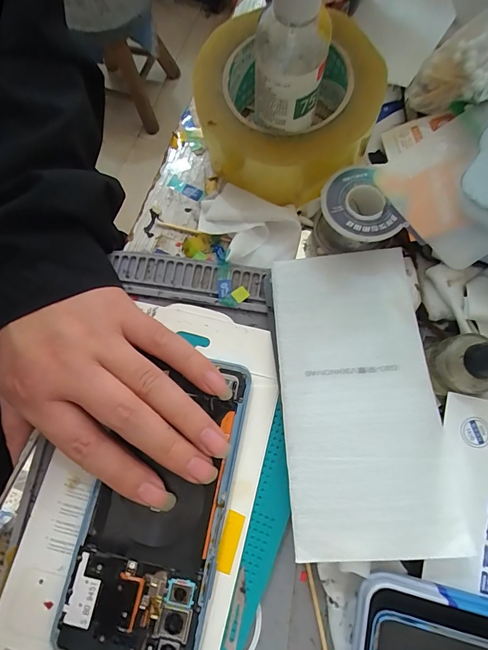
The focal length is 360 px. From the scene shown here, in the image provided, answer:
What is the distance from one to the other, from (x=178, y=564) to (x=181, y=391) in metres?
0.090

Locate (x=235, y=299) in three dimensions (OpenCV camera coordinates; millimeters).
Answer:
(-5, -17, 237)

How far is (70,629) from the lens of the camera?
18.4 centimetres

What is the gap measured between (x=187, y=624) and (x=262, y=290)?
7.45 inches

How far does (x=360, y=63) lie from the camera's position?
0.229 metres

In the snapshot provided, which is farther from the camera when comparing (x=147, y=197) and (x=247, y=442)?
(x=147, y=197)

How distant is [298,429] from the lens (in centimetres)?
19.9

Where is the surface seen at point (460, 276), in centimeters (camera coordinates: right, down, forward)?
(13.2, -2.9, 22.0)

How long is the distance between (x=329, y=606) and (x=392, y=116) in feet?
1.067

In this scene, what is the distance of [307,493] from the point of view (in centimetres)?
18.6

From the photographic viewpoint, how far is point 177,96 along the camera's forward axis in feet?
3.885

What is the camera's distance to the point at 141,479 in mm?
190

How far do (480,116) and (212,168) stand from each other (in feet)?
0.558

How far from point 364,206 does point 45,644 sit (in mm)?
301

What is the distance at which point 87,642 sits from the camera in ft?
0.600

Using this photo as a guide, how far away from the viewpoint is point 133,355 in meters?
0.201

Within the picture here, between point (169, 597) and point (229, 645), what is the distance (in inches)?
1.61

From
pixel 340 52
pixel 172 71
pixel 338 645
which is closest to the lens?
pixel 338 645

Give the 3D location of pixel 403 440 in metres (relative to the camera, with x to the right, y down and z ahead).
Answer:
(0.084, 0.060, 0.188)

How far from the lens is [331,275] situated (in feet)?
0.763

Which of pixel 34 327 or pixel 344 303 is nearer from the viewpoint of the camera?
pixel 34 327

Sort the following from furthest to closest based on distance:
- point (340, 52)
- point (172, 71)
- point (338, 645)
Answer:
point (172, 71)
point (340, 52)
point (338, 645)

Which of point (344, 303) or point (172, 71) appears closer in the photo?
point (344, 303)
